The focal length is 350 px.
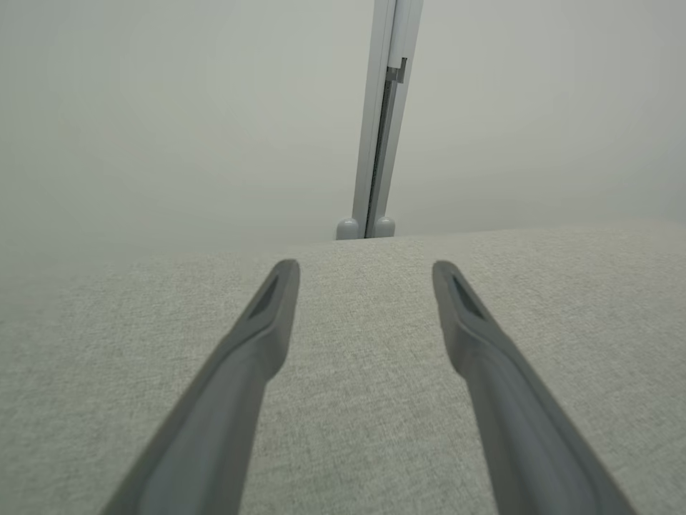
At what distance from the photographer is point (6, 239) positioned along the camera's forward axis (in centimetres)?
51.3

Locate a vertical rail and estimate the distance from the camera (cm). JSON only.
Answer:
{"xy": [382, 121], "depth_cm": 56.7}

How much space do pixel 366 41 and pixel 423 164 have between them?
21.6 cm

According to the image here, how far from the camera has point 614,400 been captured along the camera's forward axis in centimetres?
17.5

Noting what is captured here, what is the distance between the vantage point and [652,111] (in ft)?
2.11

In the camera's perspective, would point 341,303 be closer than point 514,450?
No

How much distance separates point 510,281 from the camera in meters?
0.27

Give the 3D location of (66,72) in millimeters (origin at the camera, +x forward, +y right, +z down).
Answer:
(428, -329, -220)

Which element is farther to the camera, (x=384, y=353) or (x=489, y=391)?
(x=384, y=353)

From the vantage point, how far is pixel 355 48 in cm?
48.3

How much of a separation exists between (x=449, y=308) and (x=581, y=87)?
0.73 meters

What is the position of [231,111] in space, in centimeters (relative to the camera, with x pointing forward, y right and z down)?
(49.2, -15.2, -20.3)

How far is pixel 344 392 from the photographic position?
0.18 meters

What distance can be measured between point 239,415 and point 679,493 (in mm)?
195

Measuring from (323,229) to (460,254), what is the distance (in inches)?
13.76

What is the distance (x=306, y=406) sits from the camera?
17.2 cm

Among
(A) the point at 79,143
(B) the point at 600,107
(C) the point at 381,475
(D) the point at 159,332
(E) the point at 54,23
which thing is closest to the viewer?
(C) the point at 381,475

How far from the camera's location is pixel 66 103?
44.5 cm
